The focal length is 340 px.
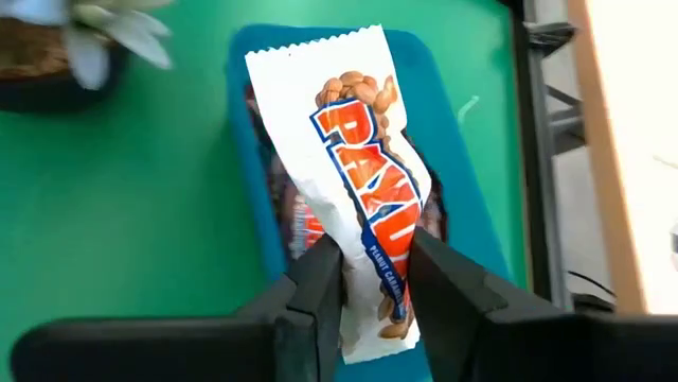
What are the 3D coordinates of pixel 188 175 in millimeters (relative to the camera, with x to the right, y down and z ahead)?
(-88, -9, 204)

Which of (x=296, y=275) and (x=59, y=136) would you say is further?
(x=59, y=136)

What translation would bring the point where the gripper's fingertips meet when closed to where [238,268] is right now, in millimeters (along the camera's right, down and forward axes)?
(-68, 27, 93)

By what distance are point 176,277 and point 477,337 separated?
17.1cm

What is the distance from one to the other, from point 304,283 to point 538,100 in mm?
370

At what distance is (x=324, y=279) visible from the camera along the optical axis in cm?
7.2

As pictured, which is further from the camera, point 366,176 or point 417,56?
point 417,56

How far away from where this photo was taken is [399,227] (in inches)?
3.76

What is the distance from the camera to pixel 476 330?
0.201 ft

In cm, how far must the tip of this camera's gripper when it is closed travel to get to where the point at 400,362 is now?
9.2

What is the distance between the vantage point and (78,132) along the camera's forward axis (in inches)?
7.38

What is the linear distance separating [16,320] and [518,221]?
0.346m

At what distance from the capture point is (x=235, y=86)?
0.545 ft

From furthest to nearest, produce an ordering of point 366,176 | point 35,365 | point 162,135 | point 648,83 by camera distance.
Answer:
point 648,83, point 162,135, point 366,176, point 35,365

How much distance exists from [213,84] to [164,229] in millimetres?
99

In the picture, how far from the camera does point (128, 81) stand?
0.206 m

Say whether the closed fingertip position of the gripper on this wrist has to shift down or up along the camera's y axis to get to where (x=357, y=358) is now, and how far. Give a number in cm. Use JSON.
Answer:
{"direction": "down", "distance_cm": 3.4}

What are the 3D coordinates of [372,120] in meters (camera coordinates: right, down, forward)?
(0.010, -0.020, 0.099)

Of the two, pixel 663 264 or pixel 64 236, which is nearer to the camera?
pixel 64 236

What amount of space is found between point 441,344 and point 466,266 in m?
0.019

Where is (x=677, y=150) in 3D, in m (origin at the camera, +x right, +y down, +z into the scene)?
(0.421, -0.050, 0.423)

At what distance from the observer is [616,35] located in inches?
17.79

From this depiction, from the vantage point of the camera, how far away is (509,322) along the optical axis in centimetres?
5.4

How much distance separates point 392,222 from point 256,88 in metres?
0.056

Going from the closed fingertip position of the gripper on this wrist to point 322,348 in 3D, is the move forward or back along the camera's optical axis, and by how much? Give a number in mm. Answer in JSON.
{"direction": "back", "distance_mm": 42}

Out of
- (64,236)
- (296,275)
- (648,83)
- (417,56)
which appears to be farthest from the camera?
(648,83)

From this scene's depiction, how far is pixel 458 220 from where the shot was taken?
215 mm
